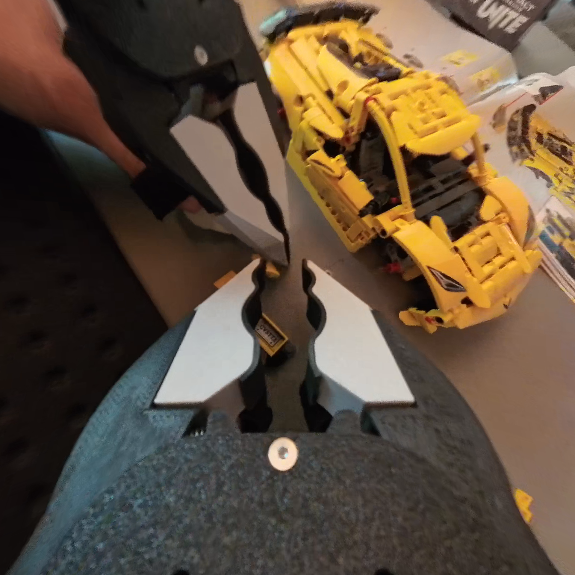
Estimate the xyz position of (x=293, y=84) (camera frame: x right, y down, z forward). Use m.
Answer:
(0.005, -0.143, 0.170)

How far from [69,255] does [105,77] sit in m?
0.10

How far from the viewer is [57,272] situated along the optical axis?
0.13 metres

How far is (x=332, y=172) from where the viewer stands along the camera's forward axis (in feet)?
0.52

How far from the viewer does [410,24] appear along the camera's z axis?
296 mm

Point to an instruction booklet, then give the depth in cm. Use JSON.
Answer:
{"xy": [553, 174], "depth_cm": 25.5}

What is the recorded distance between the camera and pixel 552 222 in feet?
0.78

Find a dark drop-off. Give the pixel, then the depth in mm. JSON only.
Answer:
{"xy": [78, 311], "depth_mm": 128}

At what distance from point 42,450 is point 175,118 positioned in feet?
0.52

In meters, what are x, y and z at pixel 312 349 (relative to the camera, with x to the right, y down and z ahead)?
(0.008, 0.020, 0.078)

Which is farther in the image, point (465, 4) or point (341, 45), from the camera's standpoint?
point (465, 4)

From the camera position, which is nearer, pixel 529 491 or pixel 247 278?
pixel 247 278

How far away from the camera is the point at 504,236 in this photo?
0.555 feet

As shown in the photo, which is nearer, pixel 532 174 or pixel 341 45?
pixel 341 45

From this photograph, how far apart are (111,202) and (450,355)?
0.27 m

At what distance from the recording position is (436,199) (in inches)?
6.52

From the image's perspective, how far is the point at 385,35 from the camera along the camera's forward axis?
28.0 cm

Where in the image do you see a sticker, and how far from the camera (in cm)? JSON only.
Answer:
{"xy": [269, 337], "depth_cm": 15.7}

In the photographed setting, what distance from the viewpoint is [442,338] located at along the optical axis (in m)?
0.18

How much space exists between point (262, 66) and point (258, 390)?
163mm
